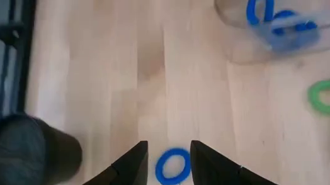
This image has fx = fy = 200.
Query: Relative to the gripper, is the blue spring keychain at x=172, y=167 on the left?
Result: no
Query: How far forward, along the gripper's axis, is the blue spring keychain at x=172, y=167 from the tips of the jaws? Answer in inches. Number only.
Result: 5.9
Query: vertical gripper-frame offset to the blue spring keychain at x=172, y=167? Answer in inches. Number only. Positive means up.
Result: -4.4
